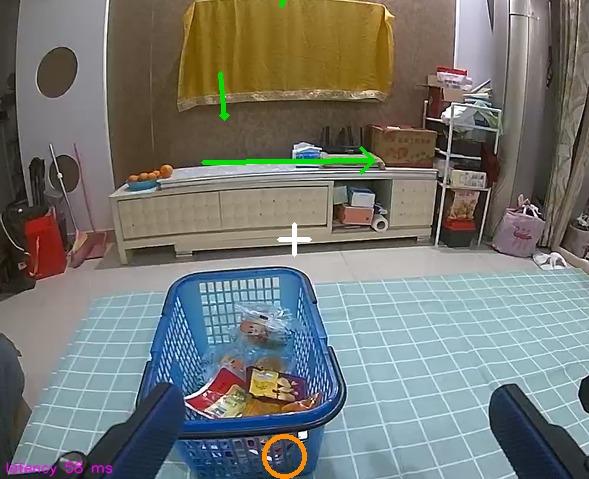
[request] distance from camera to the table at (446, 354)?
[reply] Depth: 48.0 cm.
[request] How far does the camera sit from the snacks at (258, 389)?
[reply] The camera is 35.5 cm from the snacks at (258, 389).
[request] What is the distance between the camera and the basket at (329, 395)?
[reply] It's roughly 28.3 cm from the lens.
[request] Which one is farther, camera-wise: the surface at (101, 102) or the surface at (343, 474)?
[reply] The surface at (101, 102) sits farther back.
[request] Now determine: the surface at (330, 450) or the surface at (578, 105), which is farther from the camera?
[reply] The surface at (578, 105) is deeper.
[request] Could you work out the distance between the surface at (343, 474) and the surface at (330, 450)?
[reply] I get 3.4 cm.
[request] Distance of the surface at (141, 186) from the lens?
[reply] It's roughly 166.6 cm from the lens.
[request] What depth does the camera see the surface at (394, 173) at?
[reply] Depth: 175.3 cm.
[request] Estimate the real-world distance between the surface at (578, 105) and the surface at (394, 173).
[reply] I'd say 122.1 cm.
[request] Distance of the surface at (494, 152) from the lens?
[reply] Maybe 169.9 cm.
